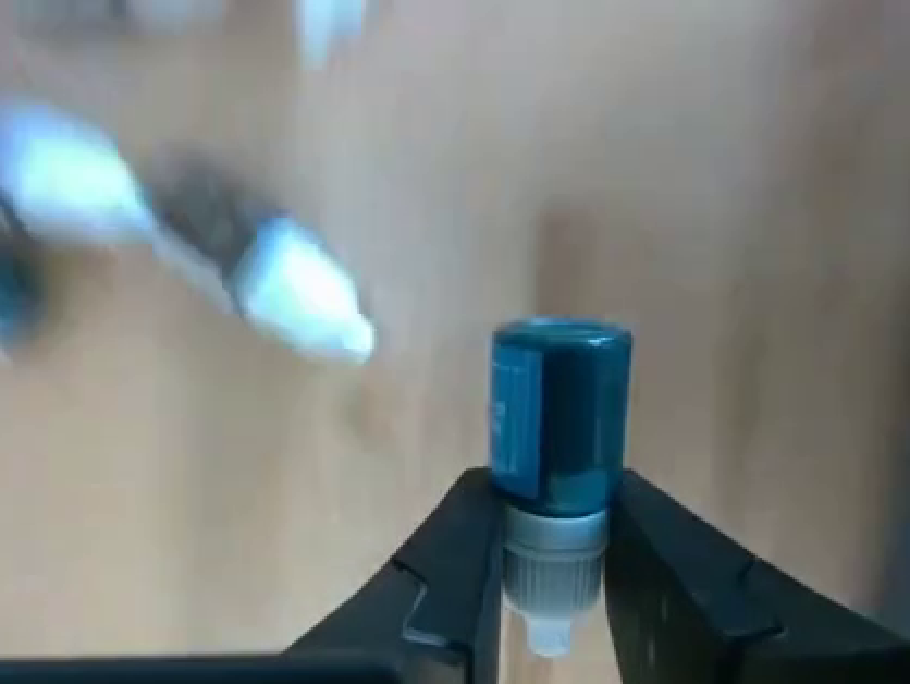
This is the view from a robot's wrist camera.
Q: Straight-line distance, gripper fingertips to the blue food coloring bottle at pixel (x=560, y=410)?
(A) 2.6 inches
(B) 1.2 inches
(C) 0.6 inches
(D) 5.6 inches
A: B
